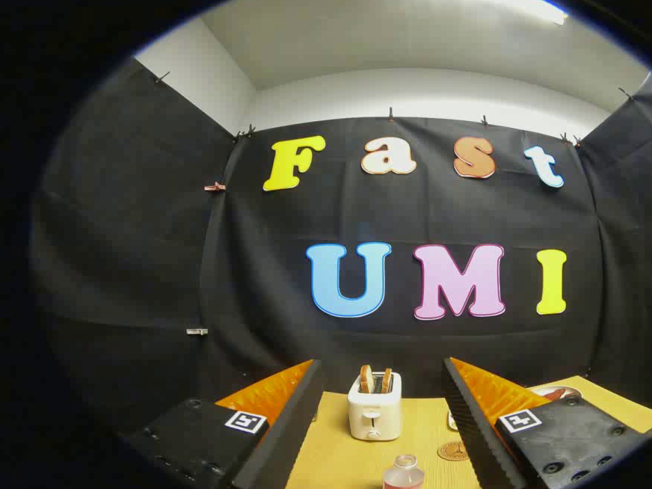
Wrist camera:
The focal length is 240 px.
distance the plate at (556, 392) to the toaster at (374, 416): 59.9 cm
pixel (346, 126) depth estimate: 110.4 cm
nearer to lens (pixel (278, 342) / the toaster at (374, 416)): the toaster at (374, 416)
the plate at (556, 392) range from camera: 34.9 cm
